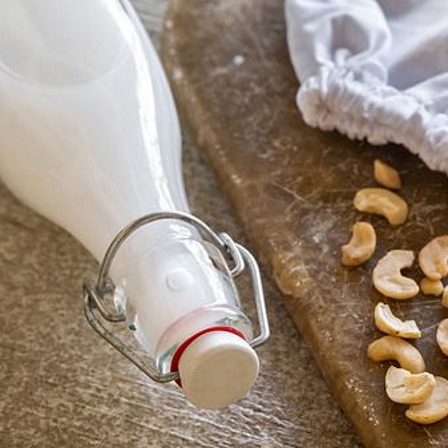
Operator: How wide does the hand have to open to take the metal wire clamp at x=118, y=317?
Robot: Approximately 5.3 centimeters
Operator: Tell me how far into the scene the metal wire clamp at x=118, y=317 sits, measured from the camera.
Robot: Approximately 50.6 centimeters
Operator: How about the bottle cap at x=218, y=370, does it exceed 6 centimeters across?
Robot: Nope
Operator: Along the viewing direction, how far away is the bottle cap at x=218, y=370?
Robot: Approximately 47.0 centimeters
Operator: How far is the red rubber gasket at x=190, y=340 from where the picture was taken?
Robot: Approximately 46.8 centimeters
